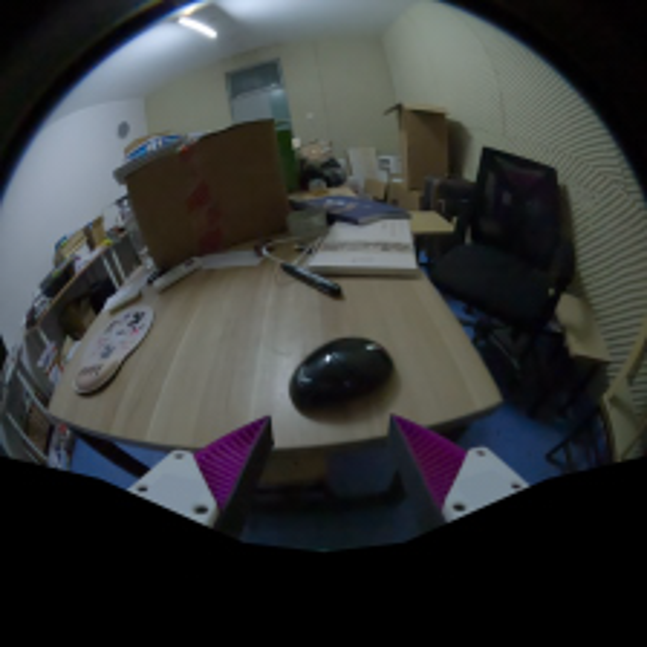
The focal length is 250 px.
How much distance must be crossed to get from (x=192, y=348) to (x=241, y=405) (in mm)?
140

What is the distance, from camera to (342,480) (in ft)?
2.534

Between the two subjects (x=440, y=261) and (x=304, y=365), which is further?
(x=440, y=261)

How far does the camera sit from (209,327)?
352 millimetres

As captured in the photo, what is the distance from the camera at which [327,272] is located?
40.9cm

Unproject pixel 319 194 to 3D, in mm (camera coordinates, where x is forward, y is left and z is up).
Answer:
(935, 19, 519)

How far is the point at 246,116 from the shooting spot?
262.9 centimetres

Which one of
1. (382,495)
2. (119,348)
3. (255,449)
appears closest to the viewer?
(255,449)

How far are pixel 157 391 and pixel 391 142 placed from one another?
156.63 inches

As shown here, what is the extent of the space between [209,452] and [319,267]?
1.133 feet

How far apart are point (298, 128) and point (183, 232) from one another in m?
3.382

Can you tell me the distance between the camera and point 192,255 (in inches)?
23.87

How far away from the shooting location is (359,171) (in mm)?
2934

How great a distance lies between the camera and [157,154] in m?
0.412

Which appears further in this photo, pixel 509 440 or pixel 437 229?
pixel 437 229

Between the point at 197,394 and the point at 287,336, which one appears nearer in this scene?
the point at 197,394

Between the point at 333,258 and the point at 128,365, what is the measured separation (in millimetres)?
393

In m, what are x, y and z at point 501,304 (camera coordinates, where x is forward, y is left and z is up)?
(0.681, -0.584, 0.060)

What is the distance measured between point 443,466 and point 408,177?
2193 millimetres

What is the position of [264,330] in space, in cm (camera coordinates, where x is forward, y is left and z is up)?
(32.7, 7.9, -1.0)

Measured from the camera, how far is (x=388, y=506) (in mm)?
666

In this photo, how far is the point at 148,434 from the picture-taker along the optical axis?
0.701 feet

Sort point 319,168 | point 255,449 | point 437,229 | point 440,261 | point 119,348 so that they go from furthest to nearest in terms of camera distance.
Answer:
point 437,229, point 319,168, point 440,261, point 119,348, point 255,449
